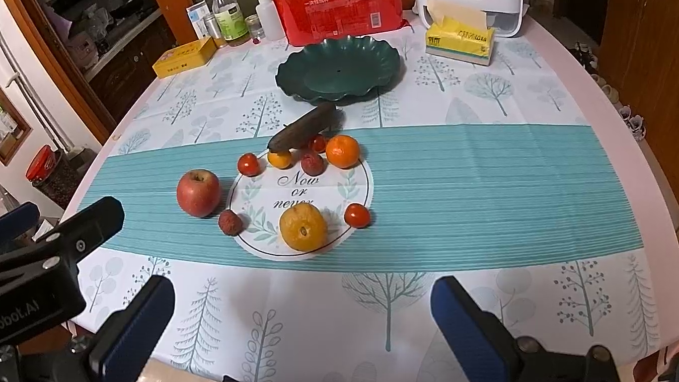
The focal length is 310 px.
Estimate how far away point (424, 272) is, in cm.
30.0
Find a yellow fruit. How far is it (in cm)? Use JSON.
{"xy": [302, 227], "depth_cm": 32.5}
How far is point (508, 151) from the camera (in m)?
0.361
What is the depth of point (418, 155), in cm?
39.9
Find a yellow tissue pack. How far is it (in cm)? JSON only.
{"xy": [453, 38], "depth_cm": 48.8}
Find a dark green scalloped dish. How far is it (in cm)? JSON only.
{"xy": [333, 70], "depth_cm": 57.5}
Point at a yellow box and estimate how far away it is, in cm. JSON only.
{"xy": [188, 56], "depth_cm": 77.1}
